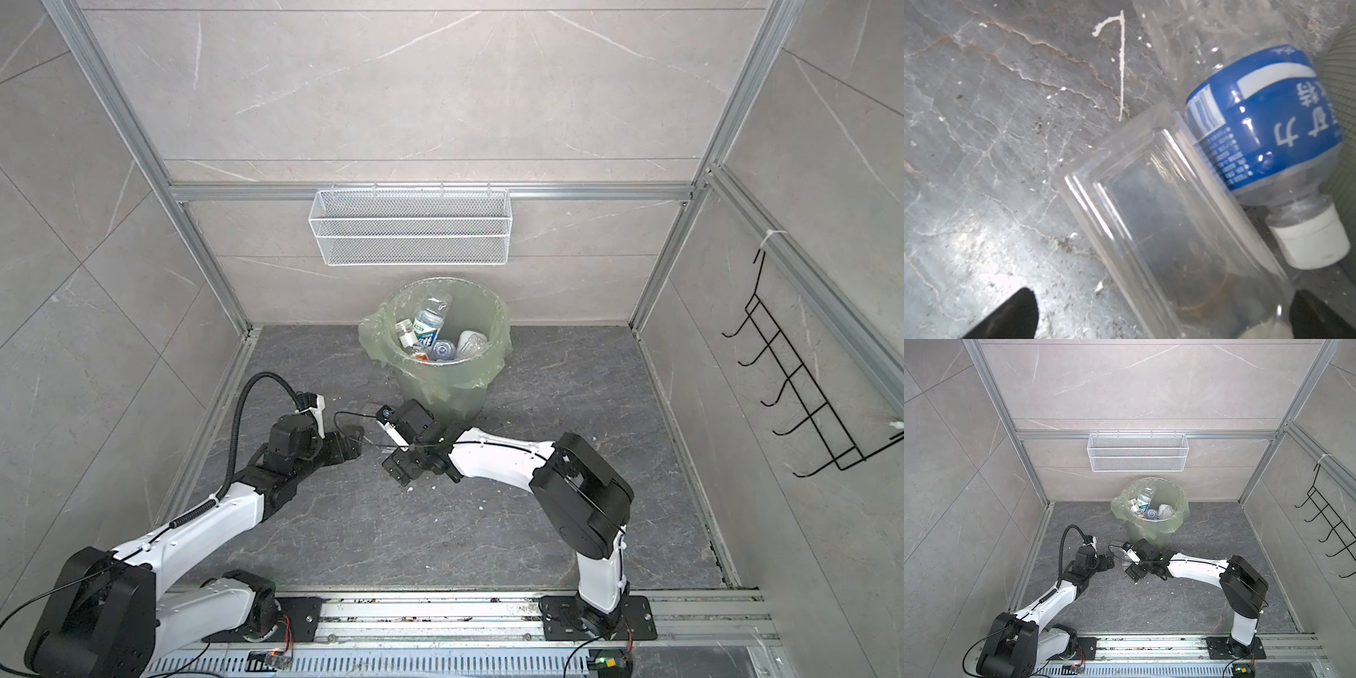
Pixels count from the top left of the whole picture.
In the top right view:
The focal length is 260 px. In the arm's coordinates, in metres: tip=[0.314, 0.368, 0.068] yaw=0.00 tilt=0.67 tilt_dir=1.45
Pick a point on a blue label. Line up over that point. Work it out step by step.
Blue label: at (1261, 119)
Where the gripper would land: (1152, 265)
Offset right in the picture ≈ 0.039 m
Offset up in the picture ≈ 0.062 m
Picture right, in the arm's axes = (cos(yaw), sin(yaw)) = (cos(0.00), sin(0.00)) = (1.000, 0.000)
Picture up, in the arm's axes = (-sin(yaw), cos(yaw)) = (0.000, 1.000)
Move = offset right × picture right + offset up × picture up = 0.039 × (1.000, 0.000) + 0.062 × (0.000, 1.000) = (0.039, 0.062) m
New position = tip + move = (0.314, 0.368) + (0.039, 0.062) = (0.353, 0.430) m
Length of the move = √(0.039² + 0.062²) = 0.073 m
Already lined up (within 0.02 m)? 0.073 ≥ 0.02, so no
